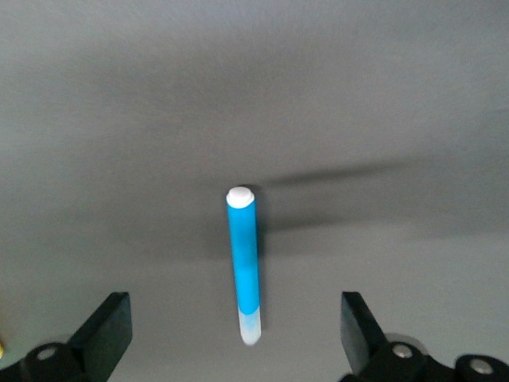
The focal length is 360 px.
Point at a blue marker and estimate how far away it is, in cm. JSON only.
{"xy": [241, 197], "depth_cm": 19.2}
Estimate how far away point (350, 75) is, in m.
0.16
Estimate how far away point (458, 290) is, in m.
0.22
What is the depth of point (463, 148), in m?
0.17
